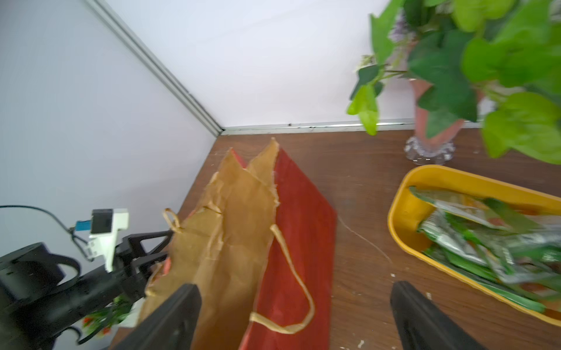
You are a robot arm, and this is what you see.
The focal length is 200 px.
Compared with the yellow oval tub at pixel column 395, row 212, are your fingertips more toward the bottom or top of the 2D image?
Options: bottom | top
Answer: bottom
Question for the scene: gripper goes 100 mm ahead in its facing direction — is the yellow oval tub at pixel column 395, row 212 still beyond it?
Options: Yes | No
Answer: Yes
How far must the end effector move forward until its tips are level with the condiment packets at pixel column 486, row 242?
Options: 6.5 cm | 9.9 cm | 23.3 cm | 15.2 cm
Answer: 15.2 cm
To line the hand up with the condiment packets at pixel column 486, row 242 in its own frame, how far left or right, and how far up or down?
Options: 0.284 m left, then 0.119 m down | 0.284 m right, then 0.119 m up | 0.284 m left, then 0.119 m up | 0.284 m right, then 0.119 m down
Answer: 0.284 m right, then 0.119 m down
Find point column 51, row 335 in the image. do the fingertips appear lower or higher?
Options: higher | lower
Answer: higher
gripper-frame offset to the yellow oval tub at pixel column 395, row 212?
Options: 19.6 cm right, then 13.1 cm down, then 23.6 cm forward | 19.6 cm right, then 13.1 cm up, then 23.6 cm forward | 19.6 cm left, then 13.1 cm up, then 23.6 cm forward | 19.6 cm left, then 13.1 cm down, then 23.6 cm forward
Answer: 19.6 cm right, then 13.1 cm down, then 23.6 cm forward
